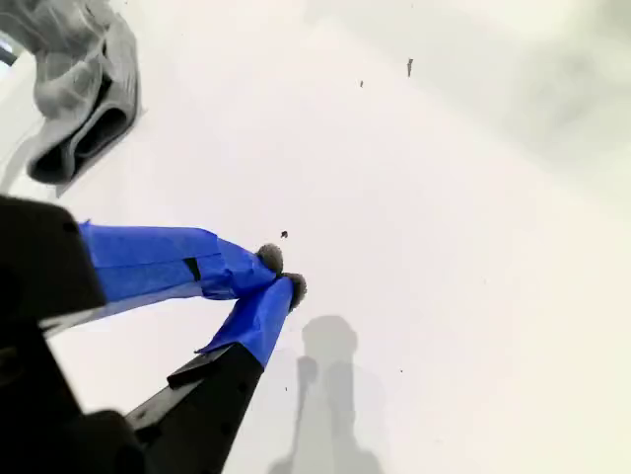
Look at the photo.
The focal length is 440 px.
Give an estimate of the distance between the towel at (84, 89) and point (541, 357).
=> 35.6 cm
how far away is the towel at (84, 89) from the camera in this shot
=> 34.1 cm
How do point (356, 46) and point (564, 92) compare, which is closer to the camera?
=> Point (564, 92)
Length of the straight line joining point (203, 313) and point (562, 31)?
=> 17.5 cm
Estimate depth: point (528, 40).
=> 15.7 cm
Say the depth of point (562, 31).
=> 15.1 cm
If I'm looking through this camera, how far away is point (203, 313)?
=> 19.8 cm
